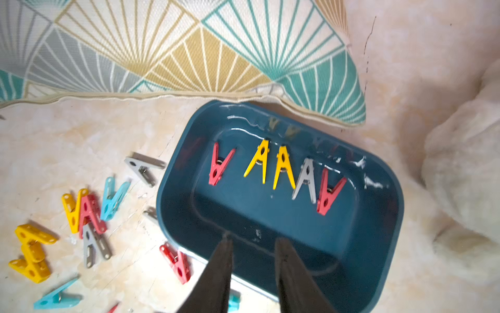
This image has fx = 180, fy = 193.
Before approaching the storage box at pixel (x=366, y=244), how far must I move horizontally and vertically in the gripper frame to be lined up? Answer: 13.0 centimetres right / 8.8 centimetres down
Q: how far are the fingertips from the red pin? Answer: 19.1 centimetres
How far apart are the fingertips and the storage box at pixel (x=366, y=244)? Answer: 17.4 centimetres
